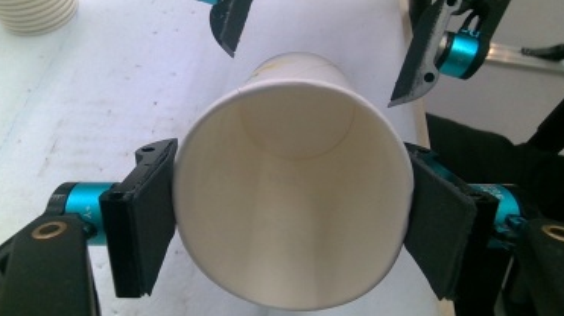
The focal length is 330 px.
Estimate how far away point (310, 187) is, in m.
0.136
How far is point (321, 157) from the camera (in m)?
0.146
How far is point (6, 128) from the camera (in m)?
0.246
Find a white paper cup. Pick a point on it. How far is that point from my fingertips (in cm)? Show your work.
Where the fingertips would meet: at (282, 175), depth ≈ 11.2 cm
White paper cup: at (294, 176), depth ≈ 14.4 cm
Forward = object depth - fingertip depth = 14.4 - 11.2 = 3.2 cm
Right of the fingertips ≈ 0.8 cm
Down from the fingertips ≈ 0.2 cm
Straight-line distance = sqrt(forward^2 + right^2 + down^2) = sqrt(3.2^2 + 0.8^2 + 0.2^2) = 3.3 cm
